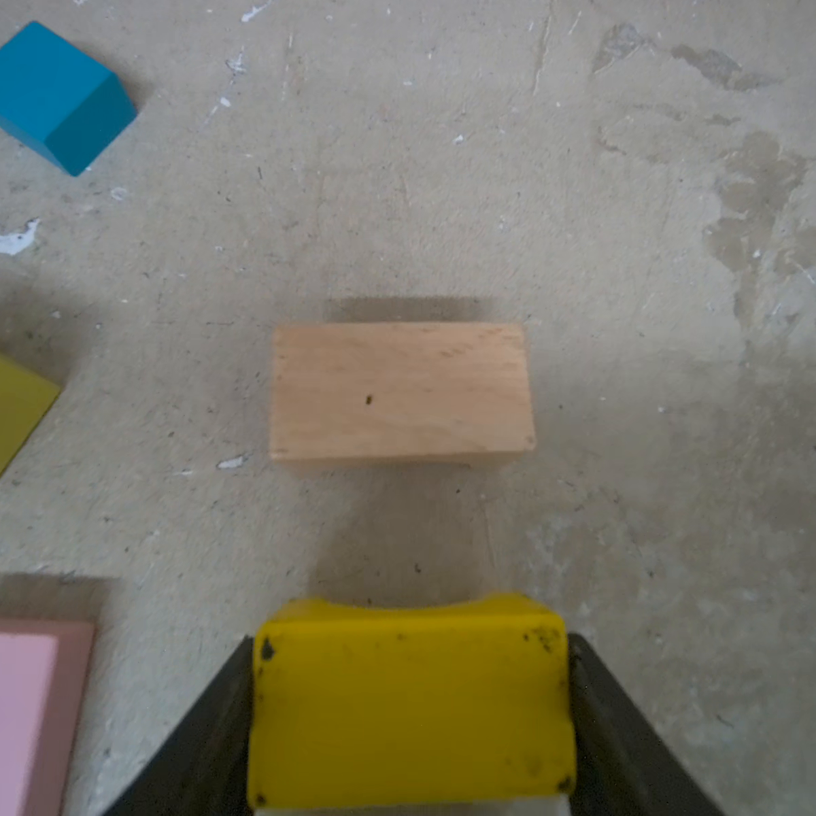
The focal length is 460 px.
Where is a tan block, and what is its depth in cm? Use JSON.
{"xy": [401, 392], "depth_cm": 10.2}
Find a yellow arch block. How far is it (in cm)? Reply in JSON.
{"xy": [411, 678], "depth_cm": 8.2}
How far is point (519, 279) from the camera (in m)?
0.146
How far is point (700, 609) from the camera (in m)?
0.127
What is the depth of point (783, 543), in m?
0.134
